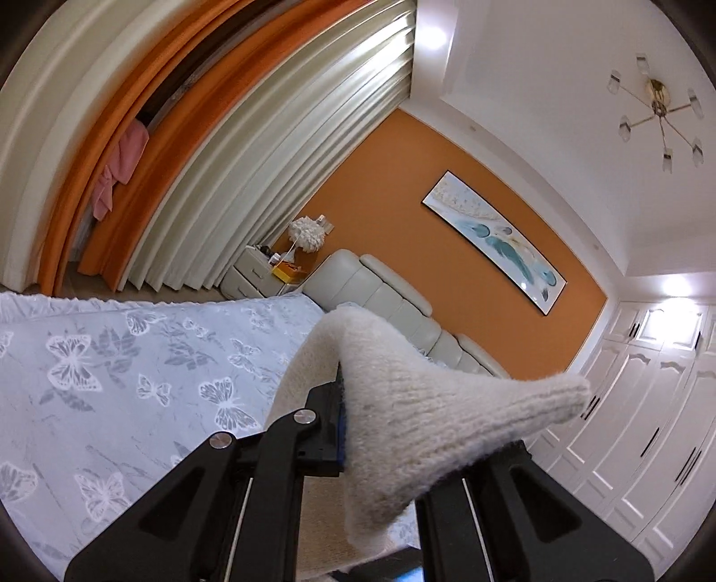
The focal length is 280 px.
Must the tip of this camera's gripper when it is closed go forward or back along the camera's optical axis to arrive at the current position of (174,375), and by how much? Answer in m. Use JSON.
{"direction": "forward", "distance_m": 0.257}

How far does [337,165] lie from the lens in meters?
2.137

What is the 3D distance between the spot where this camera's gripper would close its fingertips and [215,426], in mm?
382

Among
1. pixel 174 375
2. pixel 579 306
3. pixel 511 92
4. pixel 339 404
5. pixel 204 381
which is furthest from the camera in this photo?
pixel 579 306

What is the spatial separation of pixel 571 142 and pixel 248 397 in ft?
7.719

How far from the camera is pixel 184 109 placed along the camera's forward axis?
725 mm

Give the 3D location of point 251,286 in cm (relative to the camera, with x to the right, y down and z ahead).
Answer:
(-71.6, -3.1, 177.7)

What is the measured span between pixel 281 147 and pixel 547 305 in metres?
2.313

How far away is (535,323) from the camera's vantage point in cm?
195.4

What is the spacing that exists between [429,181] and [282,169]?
1197 millimetres

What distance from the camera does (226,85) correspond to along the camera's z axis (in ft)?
2.562

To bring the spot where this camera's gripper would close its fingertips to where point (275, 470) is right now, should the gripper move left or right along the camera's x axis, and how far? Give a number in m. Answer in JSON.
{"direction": "left", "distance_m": 0.019}

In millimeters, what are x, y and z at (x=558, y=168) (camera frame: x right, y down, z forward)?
(1630, -990, 1624)

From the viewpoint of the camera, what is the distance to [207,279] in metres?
1.624

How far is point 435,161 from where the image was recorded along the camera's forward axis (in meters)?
2.084

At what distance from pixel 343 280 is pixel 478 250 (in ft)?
3.634

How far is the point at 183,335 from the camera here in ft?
1.646

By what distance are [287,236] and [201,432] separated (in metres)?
1.962

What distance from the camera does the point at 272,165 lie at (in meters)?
1.420

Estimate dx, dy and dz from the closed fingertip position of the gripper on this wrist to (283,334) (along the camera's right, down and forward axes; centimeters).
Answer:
(-26.0, 11.8, 80.5)

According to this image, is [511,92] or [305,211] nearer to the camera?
[511,92]

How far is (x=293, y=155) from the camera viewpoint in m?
1.494

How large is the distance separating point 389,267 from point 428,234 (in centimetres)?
41.2

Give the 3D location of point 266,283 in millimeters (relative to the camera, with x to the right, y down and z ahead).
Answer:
(-601, -49, 1769)

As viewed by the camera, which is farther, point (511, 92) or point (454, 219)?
point (454, 219)

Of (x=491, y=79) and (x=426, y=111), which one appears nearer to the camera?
(x=491, y=79)

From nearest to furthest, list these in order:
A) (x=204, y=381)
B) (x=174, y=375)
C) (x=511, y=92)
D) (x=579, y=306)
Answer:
(x=174, y=375)
(x=204, y=381)
(x=511, y=92)
(x=579, y=306)
